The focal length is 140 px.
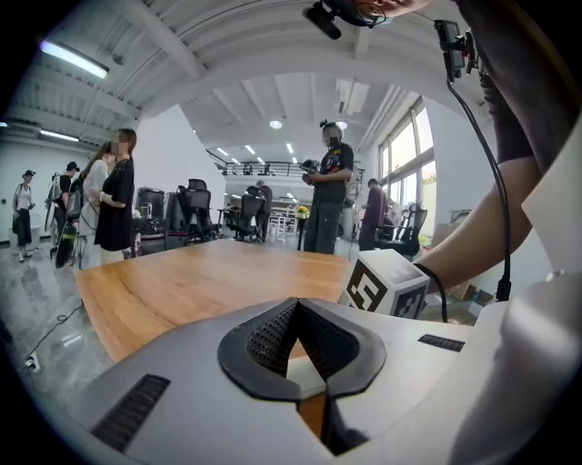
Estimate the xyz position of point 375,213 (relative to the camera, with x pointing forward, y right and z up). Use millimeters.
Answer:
(2135, 1368, 310)

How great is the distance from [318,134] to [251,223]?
5707mm

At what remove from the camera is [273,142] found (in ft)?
19.835

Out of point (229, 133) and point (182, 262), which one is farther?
point (229, 133)

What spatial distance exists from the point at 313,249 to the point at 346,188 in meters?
0.686

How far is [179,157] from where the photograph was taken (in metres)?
2.591

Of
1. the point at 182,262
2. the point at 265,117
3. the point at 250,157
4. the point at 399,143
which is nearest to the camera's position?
the point at 182,262

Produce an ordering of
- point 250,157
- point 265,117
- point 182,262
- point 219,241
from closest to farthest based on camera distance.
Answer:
point 182,262 < point 219,241 < point 265,117 < point 250,157

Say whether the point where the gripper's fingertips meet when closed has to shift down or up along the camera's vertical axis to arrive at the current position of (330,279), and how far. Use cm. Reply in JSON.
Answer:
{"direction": "down", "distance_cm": 14.7}

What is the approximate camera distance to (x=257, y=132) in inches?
224.21

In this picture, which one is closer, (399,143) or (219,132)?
(399,143)

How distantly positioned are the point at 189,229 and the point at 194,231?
75 mm

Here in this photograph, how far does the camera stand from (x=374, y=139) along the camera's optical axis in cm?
456.4

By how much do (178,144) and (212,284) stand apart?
4044mm

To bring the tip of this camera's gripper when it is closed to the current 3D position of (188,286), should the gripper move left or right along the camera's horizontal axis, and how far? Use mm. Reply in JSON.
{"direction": "left", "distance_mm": 332}

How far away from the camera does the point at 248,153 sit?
666.9 centimetres

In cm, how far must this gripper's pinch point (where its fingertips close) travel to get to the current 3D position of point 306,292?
35.1

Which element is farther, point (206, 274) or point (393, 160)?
point (393, 160)

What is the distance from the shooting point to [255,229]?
93.78 inches

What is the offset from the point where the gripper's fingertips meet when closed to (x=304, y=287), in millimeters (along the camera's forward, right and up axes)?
(355, 26, -143)

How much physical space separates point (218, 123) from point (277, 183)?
4237mm

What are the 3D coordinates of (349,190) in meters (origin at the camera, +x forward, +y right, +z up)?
(1.233, 0.526, 0.401)

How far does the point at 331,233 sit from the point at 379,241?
4.901 ft

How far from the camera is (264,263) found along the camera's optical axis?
0.654m

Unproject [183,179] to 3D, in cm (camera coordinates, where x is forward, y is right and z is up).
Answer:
(288.0, -290.3, 137.9)

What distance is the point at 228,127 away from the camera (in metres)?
5.431

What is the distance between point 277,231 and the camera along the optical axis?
4.947 meters
